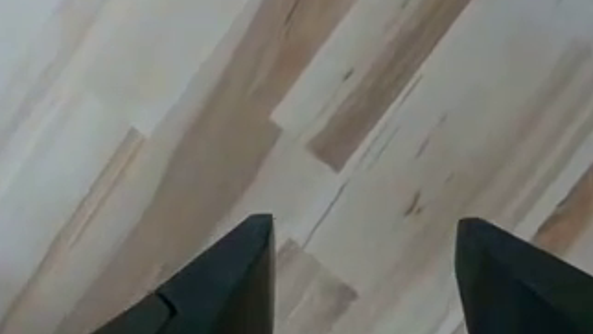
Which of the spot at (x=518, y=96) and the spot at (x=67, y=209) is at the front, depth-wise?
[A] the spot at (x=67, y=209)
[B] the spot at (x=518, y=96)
B

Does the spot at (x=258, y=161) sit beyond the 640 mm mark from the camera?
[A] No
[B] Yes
A

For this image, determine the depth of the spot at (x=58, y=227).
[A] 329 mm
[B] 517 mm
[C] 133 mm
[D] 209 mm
A

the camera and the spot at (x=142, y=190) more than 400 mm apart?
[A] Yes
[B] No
B

